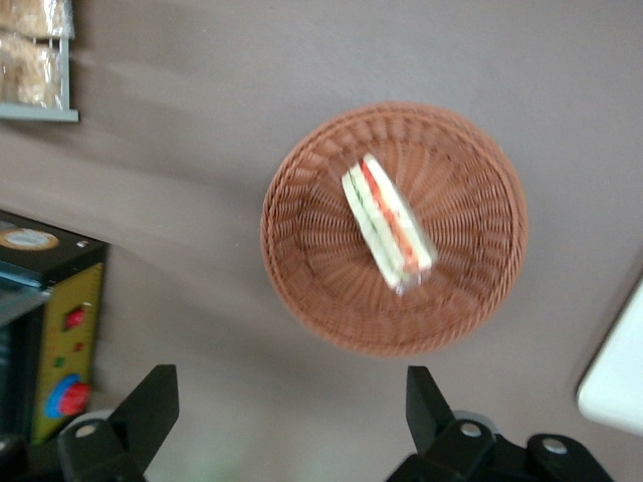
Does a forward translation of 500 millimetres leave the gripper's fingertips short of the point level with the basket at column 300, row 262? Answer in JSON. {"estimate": false}
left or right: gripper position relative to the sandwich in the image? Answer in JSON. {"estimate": "left"}
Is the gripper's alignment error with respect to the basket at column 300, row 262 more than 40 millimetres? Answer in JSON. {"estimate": false}
